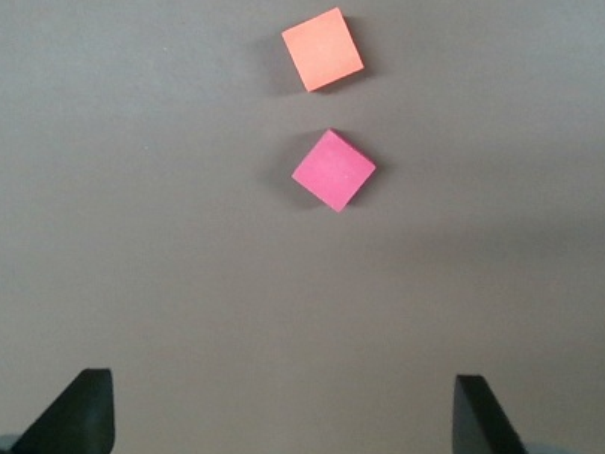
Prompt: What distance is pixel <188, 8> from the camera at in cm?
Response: 59.4

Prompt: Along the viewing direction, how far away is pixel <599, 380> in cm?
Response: 66.8

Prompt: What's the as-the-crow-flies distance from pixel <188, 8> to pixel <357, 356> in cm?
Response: 42.6

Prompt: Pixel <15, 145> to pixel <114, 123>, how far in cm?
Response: 11.3

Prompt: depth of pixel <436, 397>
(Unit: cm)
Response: 68.2

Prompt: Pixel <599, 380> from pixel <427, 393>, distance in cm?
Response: 19.9

